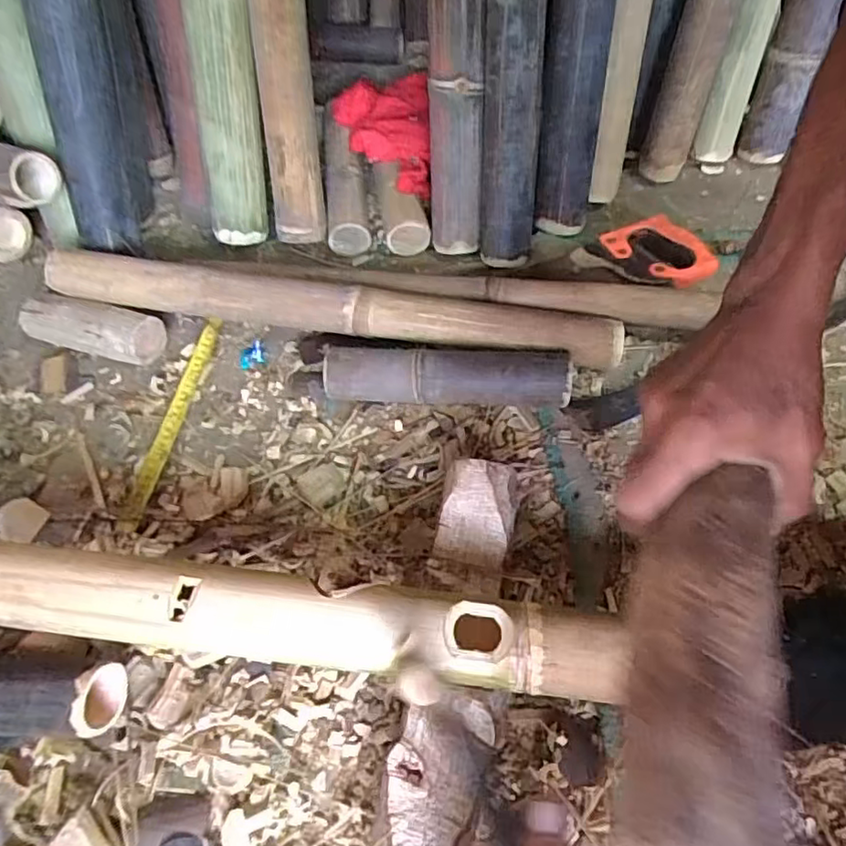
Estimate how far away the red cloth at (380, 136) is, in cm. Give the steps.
Endpoints: (421, 71), (421, 200)
Physical size: about 17.5 cm
Size in pixels = 200 - 71 = 129 px
Focal length: about 610 px
Depth = focal length * physical size / size in pixels = 610 * 17.5 / 129 = 82.8 cm
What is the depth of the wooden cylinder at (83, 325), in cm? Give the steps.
Endpoints: (19, 311), (166, 345)
Physical size: about 17.9 cm
Size in pixels = sqrt((166 - 19)^2 + (345 - 311)^2) = 151 px
Depth = focal length * physical size / size in pixels = 610 * 17.9 / 151 = 72.3 cm
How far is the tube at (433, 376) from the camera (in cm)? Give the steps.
Endpoints: (322, 374), (572, 381)
Physical size: about 27.3 cm
Size in pixels = sqrt((572 - 322)^2 + (381 - 374)^2) = 250 px
Depth = focal length * physical size / size in pixels = 610 * 27.3 / 250 = 66.6 cm
